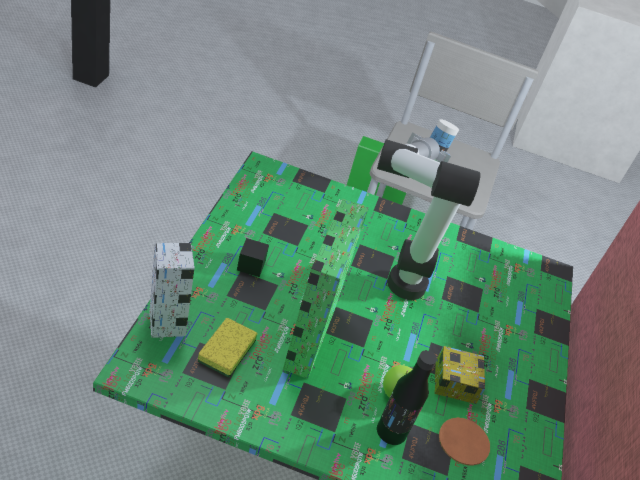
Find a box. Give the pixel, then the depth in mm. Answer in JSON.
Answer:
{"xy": [459, 375], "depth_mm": 1480}

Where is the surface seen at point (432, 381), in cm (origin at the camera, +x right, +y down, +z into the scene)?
(23.1, 29.1, 152.4)

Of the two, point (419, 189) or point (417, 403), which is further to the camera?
point (419, 189)

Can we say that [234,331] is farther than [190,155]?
No

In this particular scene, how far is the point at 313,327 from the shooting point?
4.479 feet

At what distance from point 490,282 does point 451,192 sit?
1.518 feet

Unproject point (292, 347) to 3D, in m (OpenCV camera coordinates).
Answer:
(-0.052, 0.205, 1.417)

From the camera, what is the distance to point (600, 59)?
3.467 metres

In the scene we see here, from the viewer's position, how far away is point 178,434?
2277mm

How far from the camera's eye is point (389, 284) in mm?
1687

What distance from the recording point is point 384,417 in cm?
137.2

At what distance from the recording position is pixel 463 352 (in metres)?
1.527

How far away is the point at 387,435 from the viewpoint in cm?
138.0

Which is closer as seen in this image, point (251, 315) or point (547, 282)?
point (251, 315)

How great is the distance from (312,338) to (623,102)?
108.58 inches

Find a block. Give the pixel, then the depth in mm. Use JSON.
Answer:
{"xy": [252, 257], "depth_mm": 1601}

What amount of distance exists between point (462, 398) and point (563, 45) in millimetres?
2481

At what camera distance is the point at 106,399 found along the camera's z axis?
2.313 metres

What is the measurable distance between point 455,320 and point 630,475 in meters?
0.513
